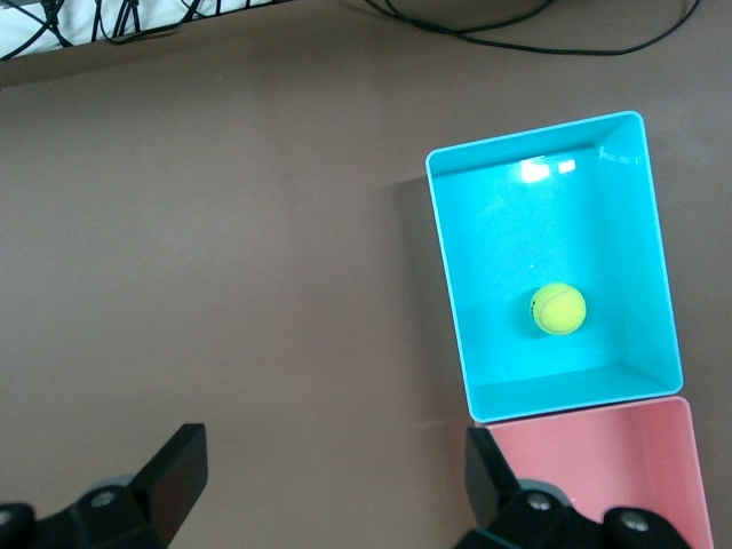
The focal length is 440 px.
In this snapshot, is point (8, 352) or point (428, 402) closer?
point (428, 402)

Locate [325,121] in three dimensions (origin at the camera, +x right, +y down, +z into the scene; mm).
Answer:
(-60, -214, 612)

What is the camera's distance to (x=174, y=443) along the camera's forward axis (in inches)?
5.24

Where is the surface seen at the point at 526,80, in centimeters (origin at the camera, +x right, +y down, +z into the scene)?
(21.1, -26.1, 58.7)

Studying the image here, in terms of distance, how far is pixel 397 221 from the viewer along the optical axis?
61.2 cm

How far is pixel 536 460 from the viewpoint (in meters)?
0.61

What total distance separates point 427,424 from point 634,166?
42.1 cm

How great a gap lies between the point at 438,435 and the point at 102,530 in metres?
0.58

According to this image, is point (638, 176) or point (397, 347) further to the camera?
point (397, 347)

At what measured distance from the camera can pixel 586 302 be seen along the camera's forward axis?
59.5cm

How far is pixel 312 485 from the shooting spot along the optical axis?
0.64 meters

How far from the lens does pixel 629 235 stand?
1.781ft

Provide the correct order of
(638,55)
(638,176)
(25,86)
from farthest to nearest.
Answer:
(25,86), (638,55), (638,176)

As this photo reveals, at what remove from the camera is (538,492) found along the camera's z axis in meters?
0.11

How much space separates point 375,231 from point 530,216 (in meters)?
0.21

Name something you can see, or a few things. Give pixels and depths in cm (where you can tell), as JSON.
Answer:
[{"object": "blue bin", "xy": [442, 236]}, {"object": "ball", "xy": [557, 308], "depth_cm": 53.9}]

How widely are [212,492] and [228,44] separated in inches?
25.69

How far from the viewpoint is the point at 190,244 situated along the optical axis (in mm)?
639
